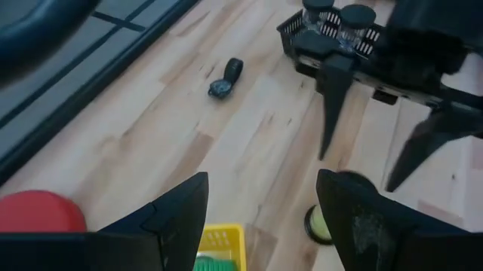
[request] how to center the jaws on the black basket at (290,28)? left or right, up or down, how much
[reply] 0.068 meters right, 0.088 meters up.
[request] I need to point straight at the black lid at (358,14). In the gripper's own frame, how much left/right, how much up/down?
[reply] 0.142 meters right, 0.100 meters up.
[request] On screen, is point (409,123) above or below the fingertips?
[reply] Above.
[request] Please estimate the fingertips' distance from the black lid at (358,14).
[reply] 0.315 meters.
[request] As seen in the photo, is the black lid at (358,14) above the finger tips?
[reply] Yes.
